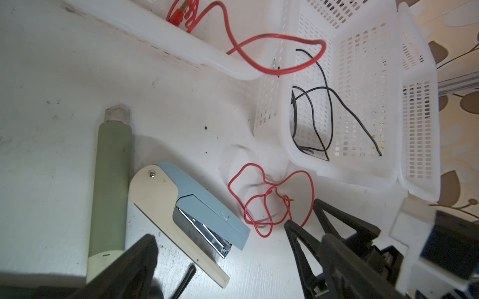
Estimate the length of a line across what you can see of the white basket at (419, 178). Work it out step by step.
True size ~ 35.0 cm
Edges: (419, 30), (419, 196)
Size in the image = 196 - 30 = 166 px
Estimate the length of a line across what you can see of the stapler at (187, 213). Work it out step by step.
True size ~ 13.5 cm
Edges: (140, 169), (228, 251)
Size in the image = sqrt((228 - 140)**2 + (251 - 169)**2) = 120 px
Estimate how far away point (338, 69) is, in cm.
37.1
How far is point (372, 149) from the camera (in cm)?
29.7
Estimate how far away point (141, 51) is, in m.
0.192
